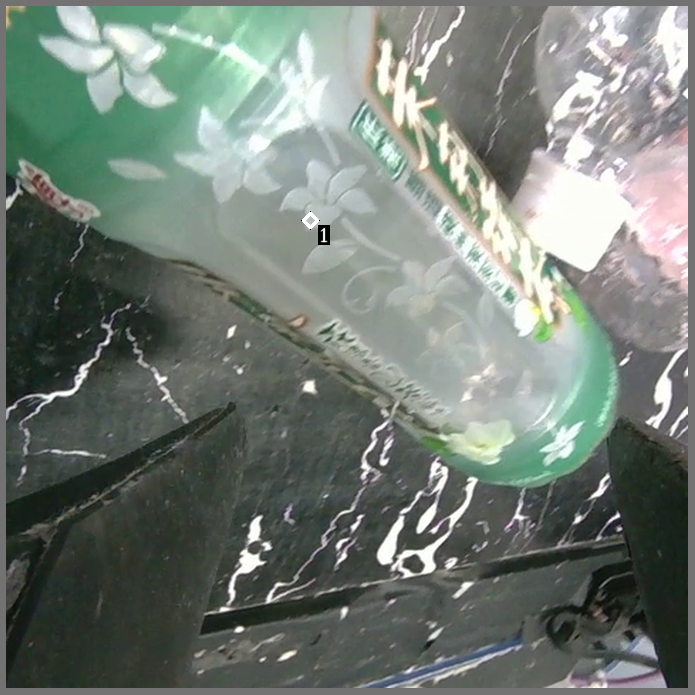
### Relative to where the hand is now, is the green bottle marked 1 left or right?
left

